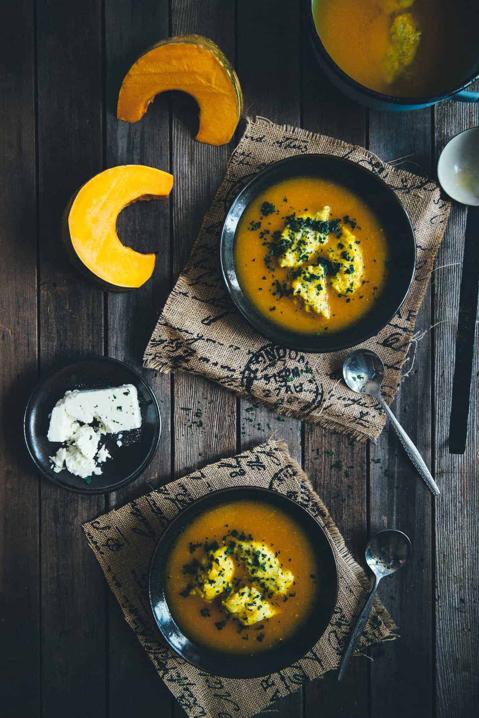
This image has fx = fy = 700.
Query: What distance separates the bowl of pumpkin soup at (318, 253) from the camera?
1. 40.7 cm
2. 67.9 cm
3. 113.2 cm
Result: 2.
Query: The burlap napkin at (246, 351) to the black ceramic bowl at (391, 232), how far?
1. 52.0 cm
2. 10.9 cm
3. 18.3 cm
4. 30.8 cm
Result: 3.
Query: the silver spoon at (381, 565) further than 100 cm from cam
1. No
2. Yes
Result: 1.
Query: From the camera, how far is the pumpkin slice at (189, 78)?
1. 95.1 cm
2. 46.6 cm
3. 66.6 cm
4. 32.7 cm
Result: 3.
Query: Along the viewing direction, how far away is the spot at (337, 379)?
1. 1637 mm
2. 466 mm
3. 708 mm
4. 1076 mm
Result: 3.
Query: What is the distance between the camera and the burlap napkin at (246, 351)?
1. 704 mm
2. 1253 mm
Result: 1.
